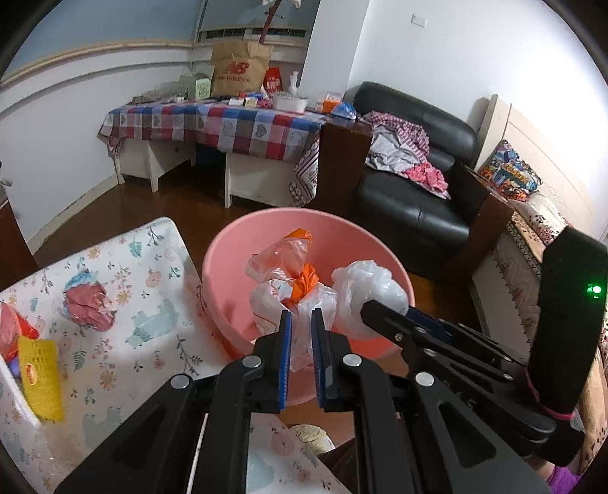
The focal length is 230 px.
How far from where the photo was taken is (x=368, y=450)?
1.56 inches

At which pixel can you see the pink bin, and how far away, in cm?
[228, 262], 25.3 cm

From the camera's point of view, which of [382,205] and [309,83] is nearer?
[382,205]

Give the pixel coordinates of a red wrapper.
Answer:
[11, 331]

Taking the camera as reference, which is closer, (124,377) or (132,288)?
(124,377)

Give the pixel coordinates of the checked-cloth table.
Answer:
(228, 125)

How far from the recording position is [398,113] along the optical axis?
3.341ft

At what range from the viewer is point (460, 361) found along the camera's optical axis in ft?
0.290

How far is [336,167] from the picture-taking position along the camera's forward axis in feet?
2.719

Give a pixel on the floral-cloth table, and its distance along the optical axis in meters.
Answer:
(152, 304), 0.205 meters

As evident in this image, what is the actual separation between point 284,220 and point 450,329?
23.7 cm

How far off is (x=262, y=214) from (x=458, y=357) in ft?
0.842

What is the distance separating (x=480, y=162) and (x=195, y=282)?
5.176 feet

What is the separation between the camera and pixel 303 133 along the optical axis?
818 millimetres

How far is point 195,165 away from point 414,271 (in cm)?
157.5

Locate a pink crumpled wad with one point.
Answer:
(89, 308)

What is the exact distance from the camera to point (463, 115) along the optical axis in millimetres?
1036

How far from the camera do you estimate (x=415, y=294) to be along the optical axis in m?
0.958

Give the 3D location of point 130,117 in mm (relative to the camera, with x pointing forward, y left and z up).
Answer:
(839, 937, 765)

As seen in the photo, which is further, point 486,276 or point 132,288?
point 486,276

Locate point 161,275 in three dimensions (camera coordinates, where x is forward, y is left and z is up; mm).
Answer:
(226, 157, -19)

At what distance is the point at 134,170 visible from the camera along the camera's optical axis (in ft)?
3.646
